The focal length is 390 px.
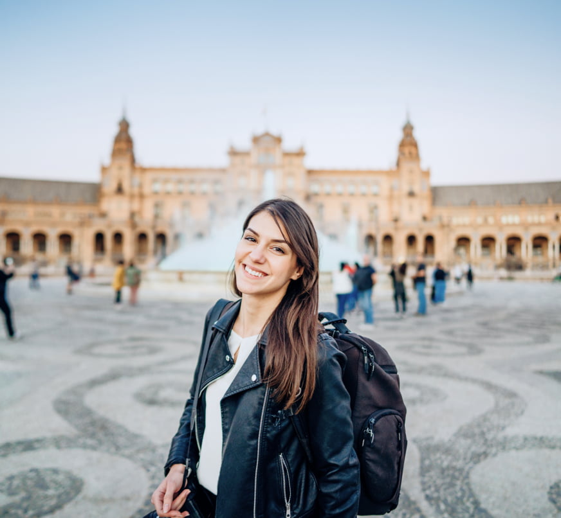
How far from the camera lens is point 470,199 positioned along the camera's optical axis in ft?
213

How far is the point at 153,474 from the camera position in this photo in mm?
2527

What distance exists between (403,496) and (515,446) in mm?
1134

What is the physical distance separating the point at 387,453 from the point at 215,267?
1741 cm

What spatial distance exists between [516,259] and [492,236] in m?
15.3

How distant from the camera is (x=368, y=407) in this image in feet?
4.00

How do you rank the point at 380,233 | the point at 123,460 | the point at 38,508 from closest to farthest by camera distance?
the point at 38,508 < the point at 123,460 < the point at 380,233

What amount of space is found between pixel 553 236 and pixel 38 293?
62560mm

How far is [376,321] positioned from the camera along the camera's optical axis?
29.1 feet

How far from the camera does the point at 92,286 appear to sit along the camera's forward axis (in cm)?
1720

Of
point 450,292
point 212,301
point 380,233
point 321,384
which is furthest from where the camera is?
point 380,233

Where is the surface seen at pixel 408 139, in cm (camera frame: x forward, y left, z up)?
(6456, -2116, 1988)

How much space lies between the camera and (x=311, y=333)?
4.18 ft

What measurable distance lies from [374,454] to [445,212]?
6719cm

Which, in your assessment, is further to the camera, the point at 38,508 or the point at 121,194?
the point at 121,194

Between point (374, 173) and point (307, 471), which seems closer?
point (307, 471)

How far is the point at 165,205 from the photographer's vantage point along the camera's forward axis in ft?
204

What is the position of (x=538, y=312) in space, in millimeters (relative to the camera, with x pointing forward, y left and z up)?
(10500, -6944, -1448)

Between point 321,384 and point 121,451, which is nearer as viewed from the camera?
point 321,384

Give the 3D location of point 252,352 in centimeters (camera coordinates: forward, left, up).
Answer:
(127, 9, -31)

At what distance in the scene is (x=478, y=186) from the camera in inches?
2608

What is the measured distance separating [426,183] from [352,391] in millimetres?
66313

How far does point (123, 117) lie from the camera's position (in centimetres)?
6638
